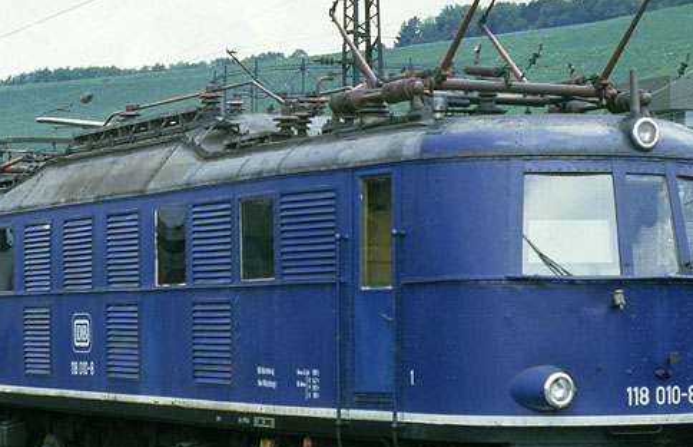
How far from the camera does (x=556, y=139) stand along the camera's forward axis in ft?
34.8

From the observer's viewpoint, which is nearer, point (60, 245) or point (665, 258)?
point (665, 258)

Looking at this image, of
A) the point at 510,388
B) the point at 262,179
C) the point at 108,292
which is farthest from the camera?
the point at 108,292

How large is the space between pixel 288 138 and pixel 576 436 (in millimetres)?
3909

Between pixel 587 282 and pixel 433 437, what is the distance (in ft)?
5.03

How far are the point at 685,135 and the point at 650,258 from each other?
47.0 inches

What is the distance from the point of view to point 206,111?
14342mm

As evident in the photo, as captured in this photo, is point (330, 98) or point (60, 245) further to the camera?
point (60, 245)

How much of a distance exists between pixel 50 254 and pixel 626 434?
25.1ft

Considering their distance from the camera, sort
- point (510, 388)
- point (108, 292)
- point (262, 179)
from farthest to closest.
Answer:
1. point (108, 292)
2. point (262, 179)
3. point (510, 388)

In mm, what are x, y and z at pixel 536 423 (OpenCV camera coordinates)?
(1287, 1355, 9956)

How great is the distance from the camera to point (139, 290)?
553 inches

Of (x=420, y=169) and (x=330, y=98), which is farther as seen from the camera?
(x=330, y=98)

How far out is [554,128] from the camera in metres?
10.7

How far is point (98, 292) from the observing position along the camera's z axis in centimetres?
1476

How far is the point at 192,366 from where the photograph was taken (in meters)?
13.1

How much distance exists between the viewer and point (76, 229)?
15.3 m

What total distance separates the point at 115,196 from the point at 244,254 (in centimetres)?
252

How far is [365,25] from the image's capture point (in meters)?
24.7

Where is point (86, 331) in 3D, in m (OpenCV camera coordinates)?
(-2.65, 1.10, 14.93)

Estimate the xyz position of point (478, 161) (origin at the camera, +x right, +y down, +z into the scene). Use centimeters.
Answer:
(94, -44, 1049)

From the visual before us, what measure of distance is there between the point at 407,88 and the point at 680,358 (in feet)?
9.44

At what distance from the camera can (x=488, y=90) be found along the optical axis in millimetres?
11658
